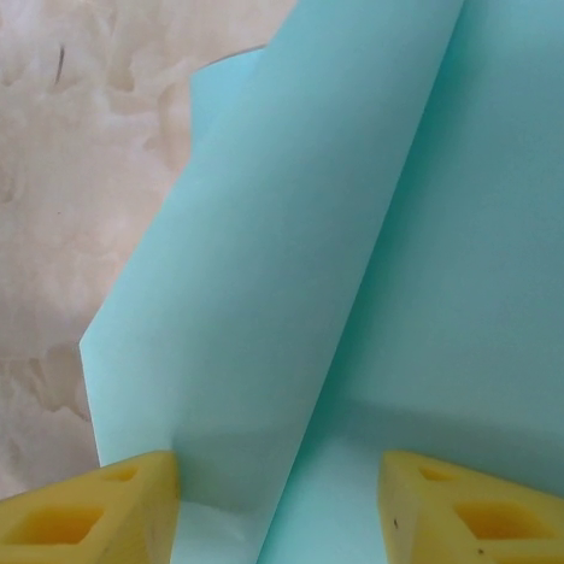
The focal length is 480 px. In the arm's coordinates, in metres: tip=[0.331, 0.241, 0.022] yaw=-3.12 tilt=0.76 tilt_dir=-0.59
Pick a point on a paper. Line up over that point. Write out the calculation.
Paper: at (374, 265)
Going straight down, the gripper lands at: (321, 451)
Offset right in the image ≈ 0.013 m
Offset up in the image ≈ 0.041 m
Image right, in the arm's axes = (cos(yaw), sin(yaw)) = (cos(-3.12), sin(-3.12)) = (-1.000, -0.022)
Image up, in the arm's axes = (-sin(yaw), cos(yaw)) = (0.022, -1.000)
Move = offset right × image right + offset up × image up = 0.013 × (-1.000, -0.022) + 0.041 × (0.022, -1.000) = (-0.012, -0.041) m
Goal = tip + move = (0.331, 0.241) + (-0.012, -0.041) = (0.319, 0.200) m
Length of the move = √((-0.012)² + (-0.041)²) = 0.043 m
Lined up before the move (within 0.02 m)? 0.043 ≥ 0.02, so no
